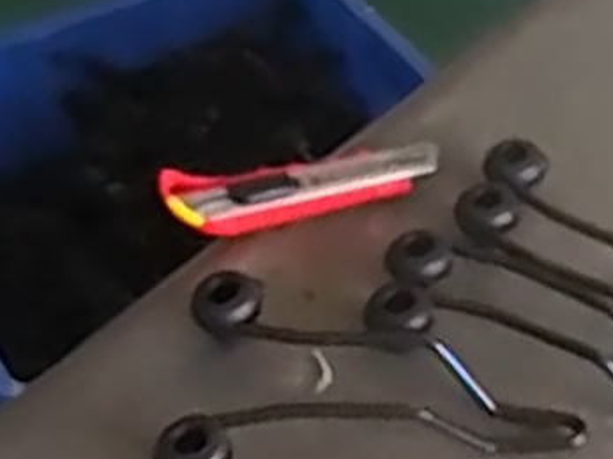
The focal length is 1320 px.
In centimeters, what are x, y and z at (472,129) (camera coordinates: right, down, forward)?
(9.6, -5.8, 76.5)

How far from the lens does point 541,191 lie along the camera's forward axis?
72.4cm

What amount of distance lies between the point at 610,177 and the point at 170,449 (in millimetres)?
297

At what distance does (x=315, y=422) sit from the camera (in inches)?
24.70

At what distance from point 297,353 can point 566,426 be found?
0.454 feet

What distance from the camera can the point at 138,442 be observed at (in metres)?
0.62

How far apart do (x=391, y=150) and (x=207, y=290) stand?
0.488ft

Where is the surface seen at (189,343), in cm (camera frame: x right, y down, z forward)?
(-5.8, 5.7, 66.8)

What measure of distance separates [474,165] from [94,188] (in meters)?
0.79

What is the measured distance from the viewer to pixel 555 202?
2.383ft

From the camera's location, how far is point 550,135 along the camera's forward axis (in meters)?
0.76

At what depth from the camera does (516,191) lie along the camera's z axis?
0.72 metres

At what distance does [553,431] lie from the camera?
62.8cm

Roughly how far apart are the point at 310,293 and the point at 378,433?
104 mm

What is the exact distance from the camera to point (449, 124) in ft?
2.54

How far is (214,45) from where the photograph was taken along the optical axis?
1622 mm

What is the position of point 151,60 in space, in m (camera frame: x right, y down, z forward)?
(-0.186, -0.202, 1.606)
